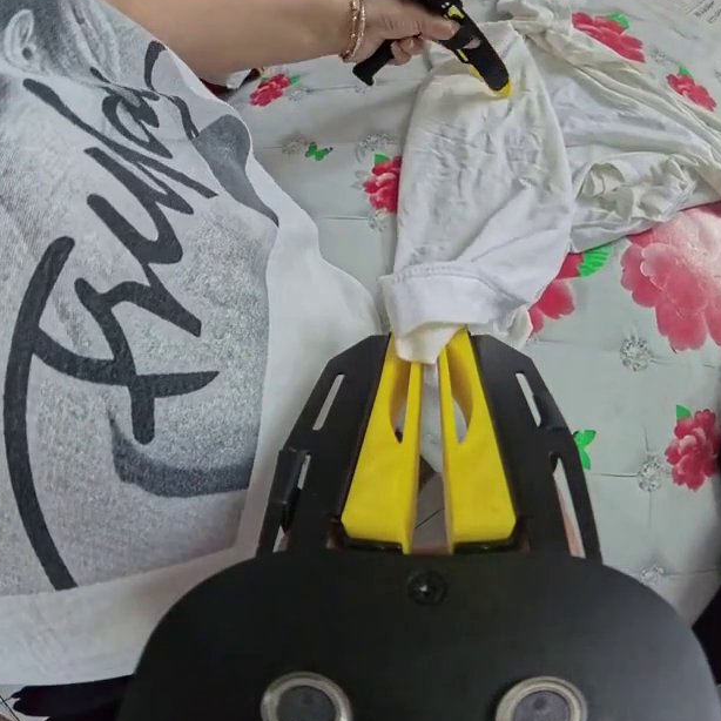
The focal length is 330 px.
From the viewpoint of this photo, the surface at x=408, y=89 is 36.3 cm away.
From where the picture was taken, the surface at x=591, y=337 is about 27.4 cm away.
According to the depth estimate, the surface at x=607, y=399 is 26.3 cm from the camera.
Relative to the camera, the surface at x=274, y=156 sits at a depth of 43.3 cm.
